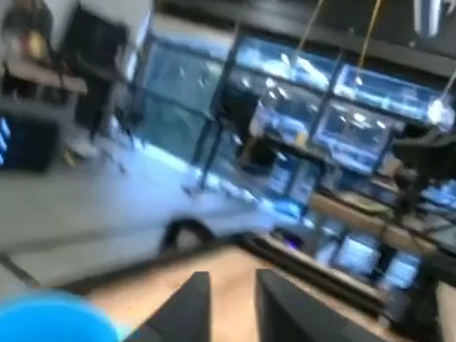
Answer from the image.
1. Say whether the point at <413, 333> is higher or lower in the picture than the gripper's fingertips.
Lower.
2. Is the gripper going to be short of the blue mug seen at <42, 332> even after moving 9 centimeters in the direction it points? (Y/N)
Y.
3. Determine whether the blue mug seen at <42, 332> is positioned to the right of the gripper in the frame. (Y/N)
N.
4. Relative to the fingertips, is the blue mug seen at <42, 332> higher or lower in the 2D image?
Lower.
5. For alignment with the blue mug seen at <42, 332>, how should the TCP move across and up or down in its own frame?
Left 11.8 centimeters; down 11.8 centimeters.
